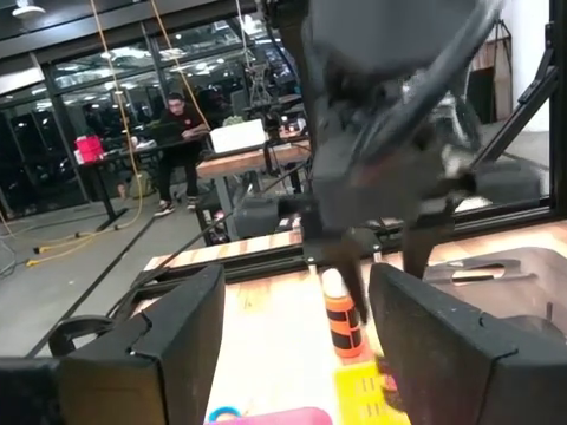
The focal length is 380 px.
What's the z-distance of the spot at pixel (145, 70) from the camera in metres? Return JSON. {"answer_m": 4.38}
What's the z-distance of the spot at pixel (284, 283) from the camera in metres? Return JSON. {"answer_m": 0.62}
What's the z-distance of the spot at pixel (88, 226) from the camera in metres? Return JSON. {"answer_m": 4.38}
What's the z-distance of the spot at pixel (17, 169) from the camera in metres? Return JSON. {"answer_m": 4.74}
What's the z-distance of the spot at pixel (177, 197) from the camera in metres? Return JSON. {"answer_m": 4.16}
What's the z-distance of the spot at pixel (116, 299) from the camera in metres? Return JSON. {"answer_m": 2.57}
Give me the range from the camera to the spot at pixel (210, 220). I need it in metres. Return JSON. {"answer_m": 2.46}
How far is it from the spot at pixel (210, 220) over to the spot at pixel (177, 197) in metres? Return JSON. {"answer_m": 1.85}
